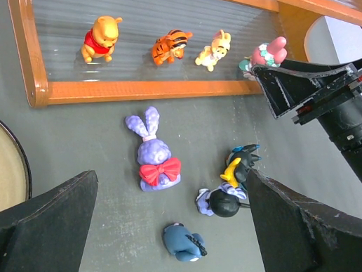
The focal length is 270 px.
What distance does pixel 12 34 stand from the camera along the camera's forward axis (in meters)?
0.259

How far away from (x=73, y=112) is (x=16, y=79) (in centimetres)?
6.0

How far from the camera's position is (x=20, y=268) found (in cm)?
7.3

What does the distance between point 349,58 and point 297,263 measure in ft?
2.670

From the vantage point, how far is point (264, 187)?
0.122m

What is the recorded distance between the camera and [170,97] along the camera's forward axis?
0.354 m

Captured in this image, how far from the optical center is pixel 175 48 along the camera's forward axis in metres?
0.305

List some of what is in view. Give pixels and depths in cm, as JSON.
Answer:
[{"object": "purple bunny", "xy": [152, 153], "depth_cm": 28.3}, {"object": "small dark-blue toy", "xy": [185, 242], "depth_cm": 27.2}]

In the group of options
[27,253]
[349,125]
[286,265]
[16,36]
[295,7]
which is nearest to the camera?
[27,253]

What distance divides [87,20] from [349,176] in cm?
57.3

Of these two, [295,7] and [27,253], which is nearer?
[27,253]

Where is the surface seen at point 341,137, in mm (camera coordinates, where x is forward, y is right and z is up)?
(343, 198, -2)

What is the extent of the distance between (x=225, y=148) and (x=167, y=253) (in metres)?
0.164

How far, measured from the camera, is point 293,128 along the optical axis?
50.4 cm

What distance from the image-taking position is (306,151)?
0.511 meters

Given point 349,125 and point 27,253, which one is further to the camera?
point 349,125

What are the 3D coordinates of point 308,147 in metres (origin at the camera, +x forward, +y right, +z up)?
(0.518, 0.238, -0.021)

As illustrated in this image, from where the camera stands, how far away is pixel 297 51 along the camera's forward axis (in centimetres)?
53.8
